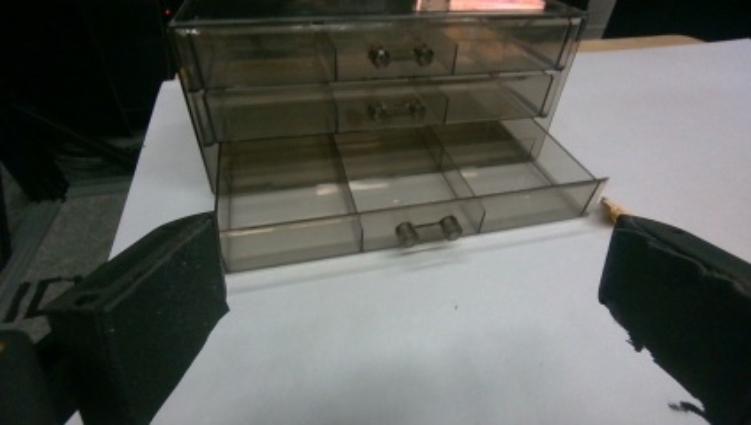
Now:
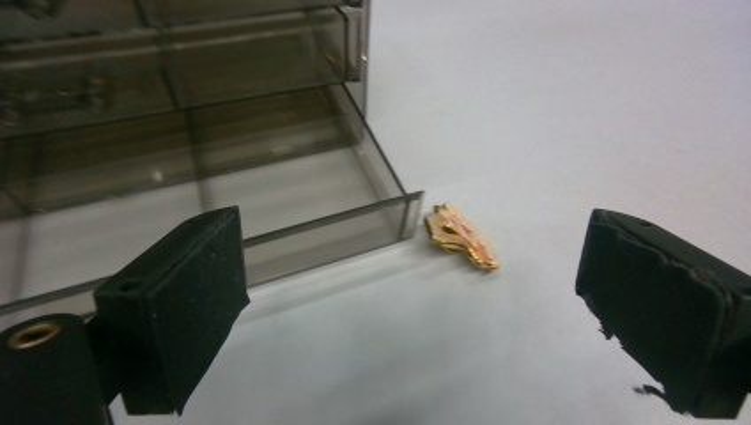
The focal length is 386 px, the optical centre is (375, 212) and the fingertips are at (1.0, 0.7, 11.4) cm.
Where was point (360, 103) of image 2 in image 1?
[546, 128]
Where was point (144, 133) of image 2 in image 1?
[396, 143]
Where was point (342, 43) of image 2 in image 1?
[545, 92]
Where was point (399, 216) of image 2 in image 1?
[588, 194]
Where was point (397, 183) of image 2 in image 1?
[587, 172]
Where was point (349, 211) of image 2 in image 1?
[554, 186]
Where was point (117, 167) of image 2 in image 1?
[386, 160]
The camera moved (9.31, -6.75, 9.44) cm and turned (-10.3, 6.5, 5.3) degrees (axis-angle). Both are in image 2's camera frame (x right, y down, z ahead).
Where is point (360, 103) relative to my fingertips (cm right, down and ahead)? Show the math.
Same point in image 1: (546, 128)
Lens distortion: small
With the camera's turn undone = (546, 128) rotated by (10.3, -6.5, -5.3) degrees = (493, 43)
Disparity in x = 493 − 360 = 133 px
Pixels from centre = 493 − 375 = 118 px
Depth = (focal length × move right − pixels from centre × move ahead) / disparity = (386 × 9.31 − 118 × 9.44) / 133 = (3593.66 − 1113.92) / 133 = 2479.74 / 133 = 18.6 cm
Right of the camera = (x − centre x) × depth / focal length = (360 − 375) × 18.6 / 386 = -0.7 cm
Down from the camera = (y − centre y) × depth / focal length = (103 − 212) × 18.6 / 386 = -5.3 cm
From the fingertips = (right, down, depth) − fingertips = (-0.7, -5.3, 18.6) − (1.0, 0.7, 11.4) = (-1.7, -6.0, 7.2) cm
Between the fingers? no
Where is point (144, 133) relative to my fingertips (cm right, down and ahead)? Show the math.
Same point in image 1: (396, 143)
Lens distortion: small
With the camera's turn undone = (396, 143) rotated by (10.3, -6.5, -5.3) degrees = (342, 68)
Disparity in x = 342 − 144 = 198 px
Pixels from centre = 342 − 375 = -33 px
Depth = (focal length × move right − pixels from centre × move ahead) / disparity = (386 × 9.31 − (-33) × 9.44) / 198 = (3593.66 − (-311.52)) / 198 = 3905.18 / 198 = 19.7 cm
Right of the camera = (x − centre x) × depth / focal length = (144 − 375) × 19.7 / 386 = -11.8 cm
Down from the camera = (y − centre y) × depth / focal length = (133 − 212) × 19.7 / 386 = -4.0 cm
From the fingertips = (right, down, depth) − fingertips = (-11.8, -4.0, 19.7) − (1.0, 0.7, 11.4) = (-12.8, -4.7, 8.3) cm
Between the fingers? no
